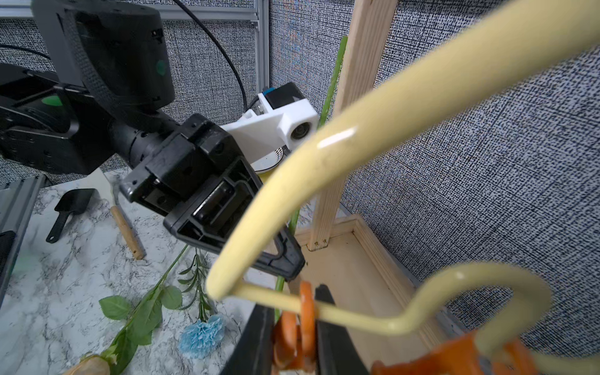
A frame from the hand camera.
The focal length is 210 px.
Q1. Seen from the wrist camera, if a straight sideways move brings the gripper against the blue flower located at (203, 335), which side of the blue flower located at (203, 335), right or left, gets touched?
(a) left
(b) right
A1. b

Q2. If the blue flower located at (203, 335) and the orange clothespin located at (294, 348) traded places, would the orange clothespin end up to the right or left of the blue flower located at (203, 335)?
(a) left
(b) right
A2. a

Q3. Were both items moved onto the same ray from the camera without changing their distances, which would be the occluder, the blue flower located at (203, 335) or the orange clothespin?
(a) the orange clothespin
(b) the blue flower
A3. a

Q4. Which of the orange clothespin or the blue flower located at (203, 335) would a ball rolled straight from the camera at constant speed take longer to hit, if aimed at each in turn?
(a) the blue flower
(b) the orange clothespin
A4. a

